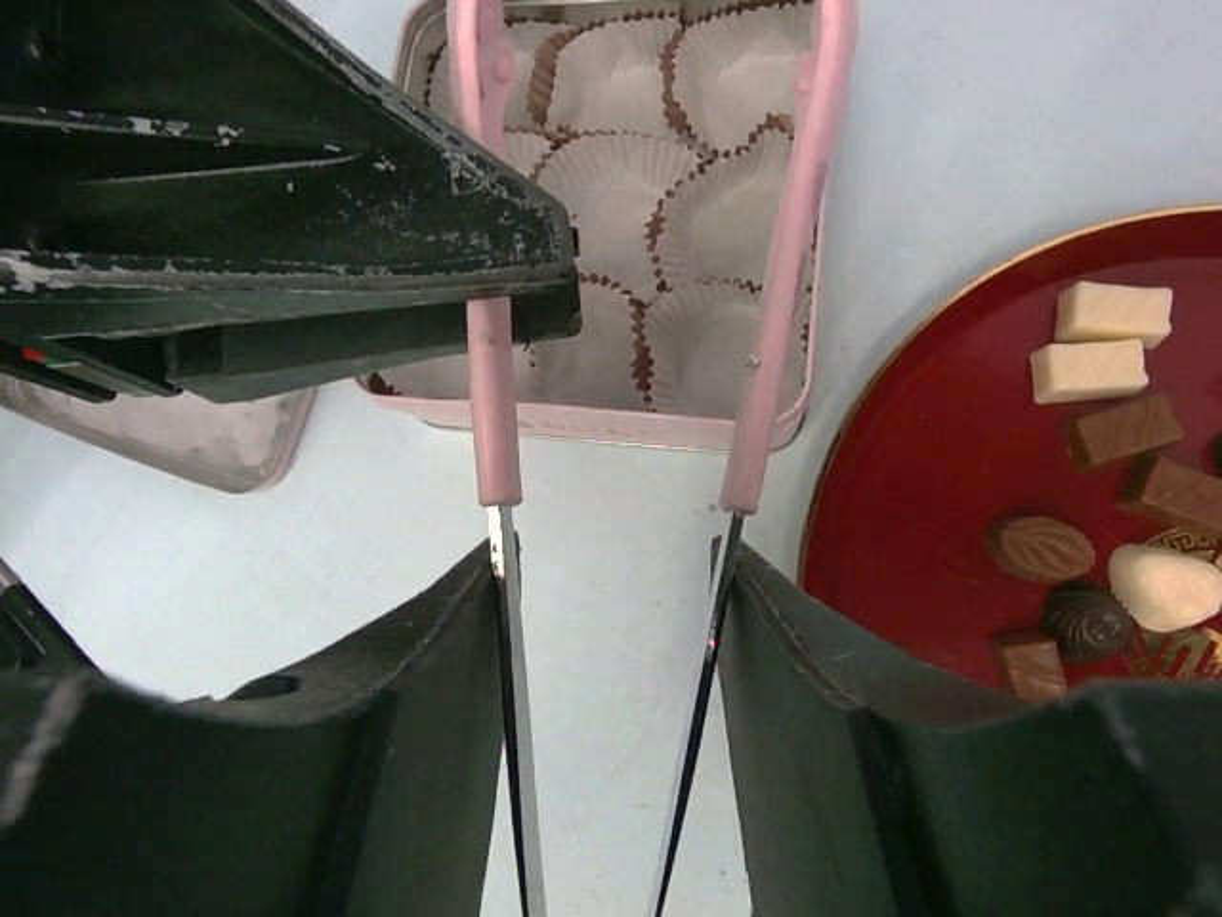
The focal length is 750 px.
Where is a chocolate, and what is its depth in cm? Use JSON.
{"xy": [1121, 430], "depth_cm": 27.0}
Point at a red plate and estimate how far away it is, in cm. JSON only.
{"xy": [944, 449], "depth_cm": 29.6}
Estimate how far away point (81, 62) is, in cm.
10.9
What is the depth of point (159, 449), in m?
0.367
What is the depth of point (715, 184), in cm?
30.5
